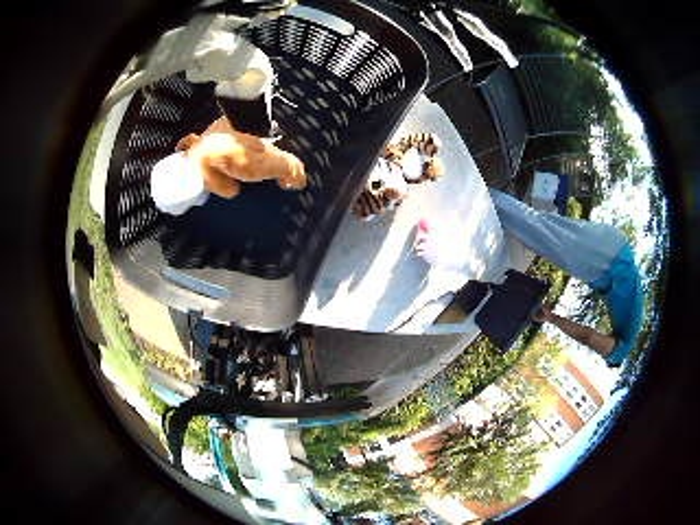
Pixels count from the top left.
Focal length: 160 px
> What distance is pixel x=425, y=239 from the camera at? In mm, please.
361
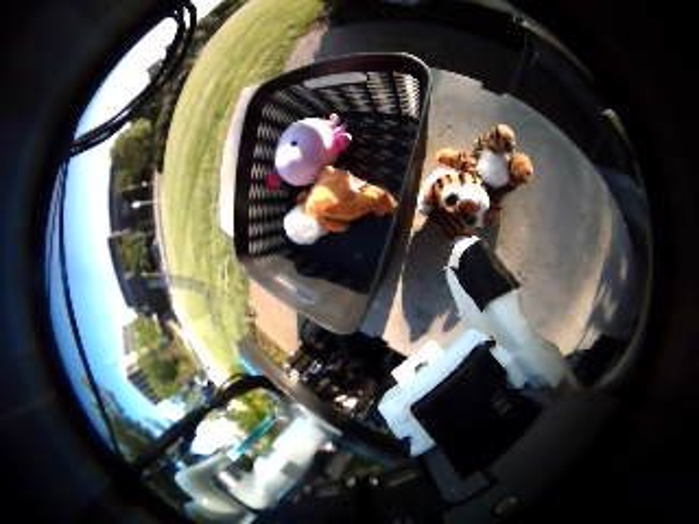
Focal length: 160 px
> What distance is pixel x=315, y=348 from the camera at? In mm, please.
414
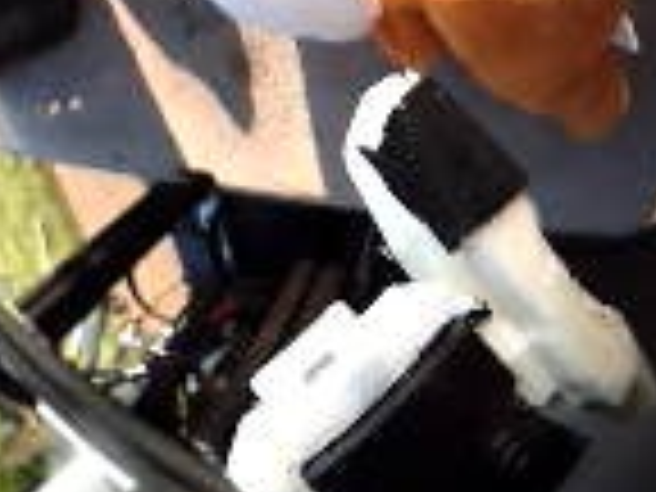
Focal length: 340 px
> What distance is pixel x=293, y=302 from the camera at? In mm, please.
301
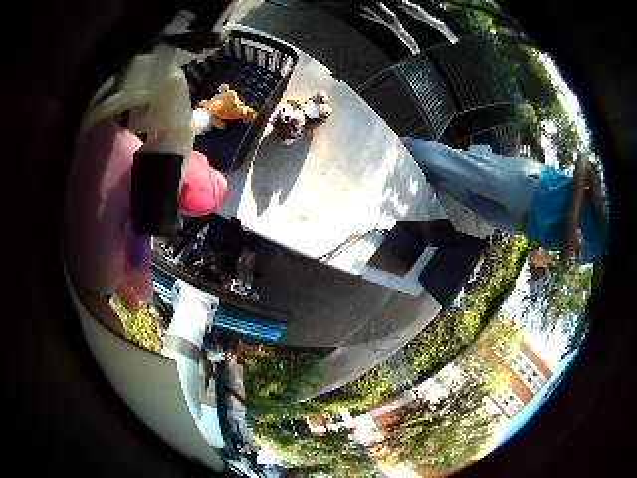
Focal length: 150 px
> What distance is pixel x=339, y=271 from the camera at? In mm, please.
1309
